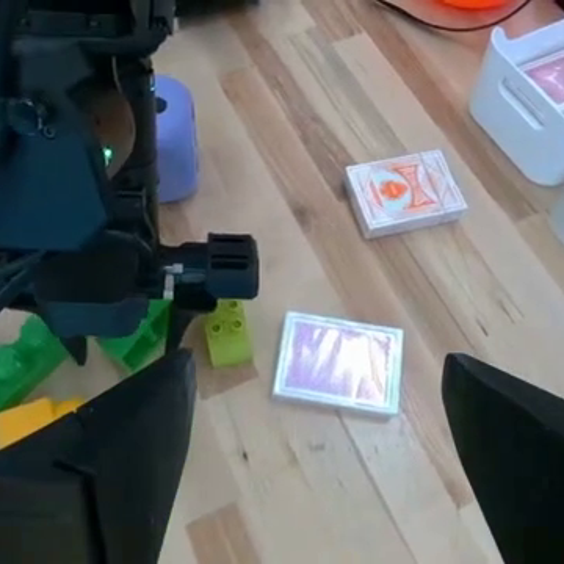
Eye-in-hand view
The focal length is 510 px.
Straight-line range from the fingertips to the small lime-green plastic brick at pixel 229,342: 28.3 centimeters.
The side of the gripper that the pink-backed playing card at pixel 340,354 is on is the right.
The estimated depth of the pink-backed playing card at pixel 340,354 from the camera is 38.3 centimeters.
To line up with the green brick at pixel 132,350, the gripper must shift left.
